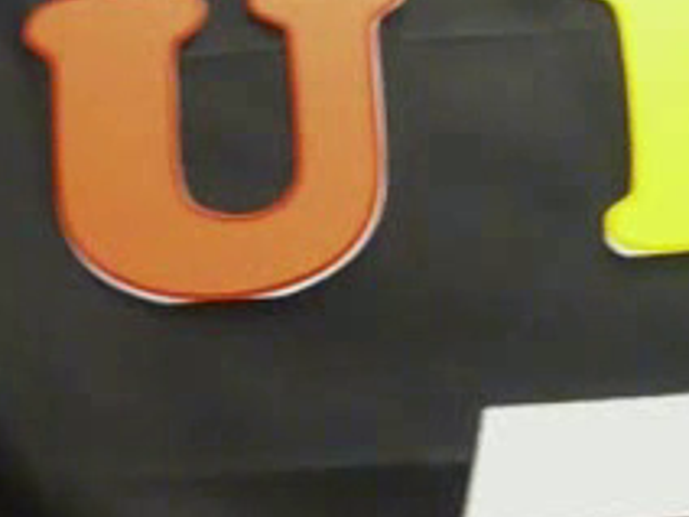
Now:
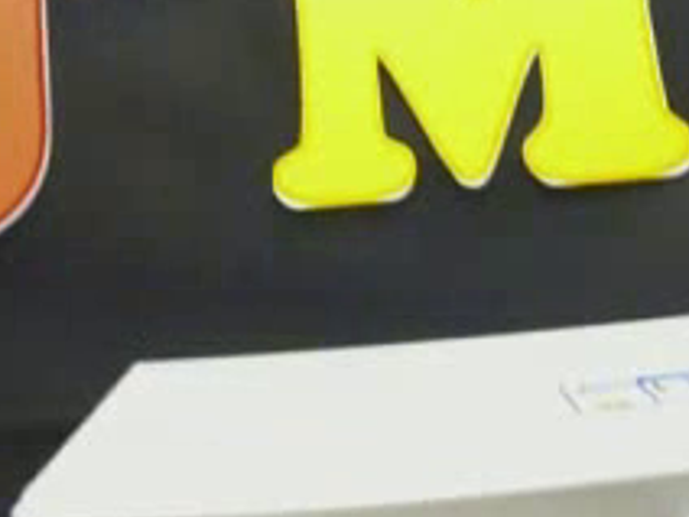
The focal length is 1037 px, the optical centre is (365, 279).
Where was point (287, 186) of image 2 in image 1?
[619, 233]
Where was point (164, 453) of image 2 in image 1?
[591, 489]
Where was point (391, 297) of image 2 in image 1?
out of view
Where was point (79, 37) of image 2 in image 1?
[410, 81]
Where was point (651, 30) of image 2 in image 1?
out of view
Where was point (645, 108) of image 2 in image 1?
out of view
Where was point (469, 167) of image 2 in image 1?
out of view
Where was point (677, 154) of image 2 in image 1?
out of view
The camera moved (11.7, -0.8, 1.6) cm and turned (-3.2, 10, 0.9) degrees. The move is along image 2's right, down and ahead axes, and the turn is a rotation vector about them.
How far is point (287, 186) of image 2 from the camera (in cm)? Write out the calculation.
Same point in image 1: (619, 233)
Lens distortion: too large to triangulate
Estimated depth ≈ 77.6 cm
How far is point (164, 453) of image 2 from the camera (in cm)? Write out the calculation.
Same point in image 1: (591, 489)
Lens distortion: too large to triangulate
Estimated depth ≈ 47.0 cm
